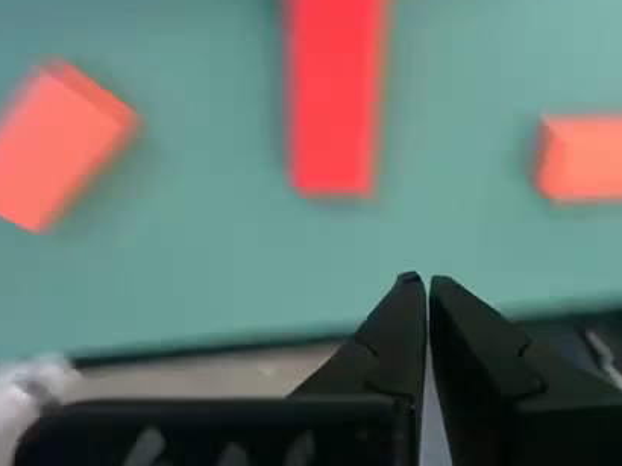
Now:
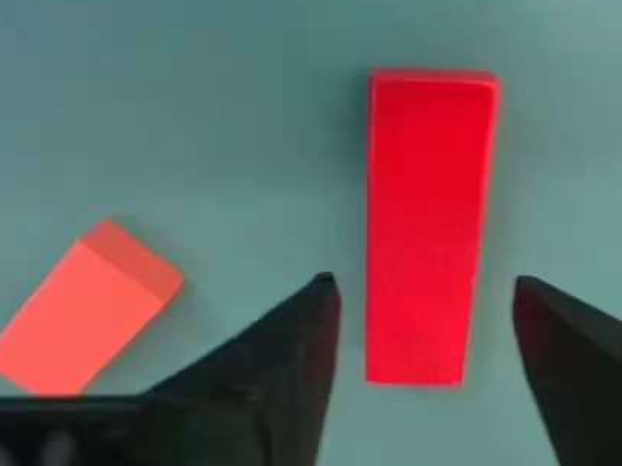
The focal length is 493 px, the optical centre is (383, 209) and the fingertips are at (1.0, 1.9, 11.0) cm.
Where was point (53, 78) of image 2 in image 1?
out of view
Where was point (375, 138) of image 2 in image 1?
out of view
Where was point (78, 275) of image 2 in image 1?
[53, 106]
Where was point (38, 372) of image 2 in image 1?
[18, 201]
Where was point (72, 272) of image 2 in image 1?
[45, 104]
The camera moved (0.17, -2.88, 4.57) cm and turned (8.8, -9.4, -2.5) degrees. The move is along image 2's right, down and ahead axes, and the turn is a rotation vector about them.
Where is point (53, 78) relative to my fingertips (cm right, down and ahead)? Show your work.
In image 1: out of view, so can't triangulate
Depth by eye: about 12.0 cm
Right of the camera = (x - centre x) * depth / focal length = (53 - 383) * 12.0 / 493 = -8.0 cm
Down from the camera = (y - centre y) * depth / focal length = (78 - 209) * 12.0 / 493 = -3.2 cm
Offset = (right, down, depth) - fingertips = (-8.0, -3.2, 12.0) - (1.0, 1.9, 11.0) = (-9.0, -5.1, 1.0) cm
Would the fingertips close on that exact spot? no
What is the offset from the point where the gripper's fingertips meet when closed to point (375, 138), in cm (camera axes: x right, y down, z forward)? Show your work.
In image 1: out of view, so can't triangulate
Depth by eye: about 10.6 cm
Right of the camera = (x - centre x) * depth / focal length = (375 - 383) * 10.6 / 493 = -0.2 cm
Down from the camera = (y - centre y) * depth / focal length = (138 - 209) * 10.6 / 493 = -1.5 cm
Offset = (right, down, depth) - fingertips = (-0.2, -1.5, 10.6) - (1.0, 1.9, 11.0) = (-1.2, -3.4, -0.4) cm
Would the fingertips close on that exact spot? no
